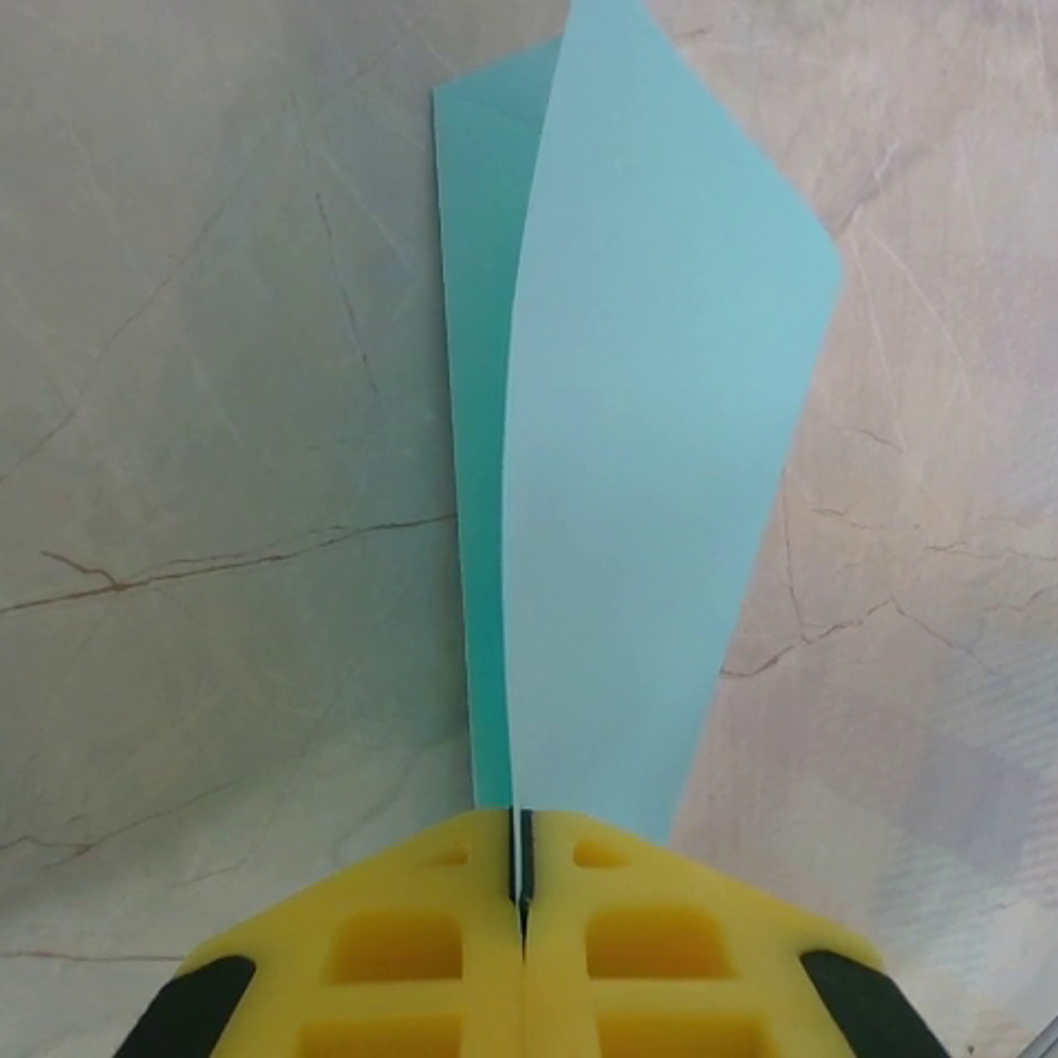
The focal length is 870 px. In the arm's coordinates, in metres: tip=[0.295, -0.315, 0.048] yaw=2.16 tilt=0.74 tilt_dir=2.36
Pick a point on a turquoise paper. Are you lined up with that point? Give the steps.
Turquoise paper: at (640, 314)
Where the gripper would land, going straight down: (375, 750)
Gap right in the picture ≈ 0.045 m
Gap up in the picture ≈ 0.053 m
Picture right, in the arm's axes = (cos(yaw), sin(yaw)) = (cos(2.16), sin(2.16)) = (-0.556, 0.831)
Picture up, in the arm's axes = (-sin(yaw), cos(yaw)) = (-0.831, -0.556)
Move = gap right × picture right + gap up × picture up = 0.045 × (-0.556, 0.831) + 0.053 × (-0.831, -0.556) = (-0.069, 0.008) m
Target = tip + move = (0.295, -0.315) + (-0.069, 0.008) = (0.226, -0.307) m
Distance to move = √((-0.069)² + 0.008²) = 0.069 m
Lined up (within 0.02 m)? 0.069 ≥ 0.02, so no
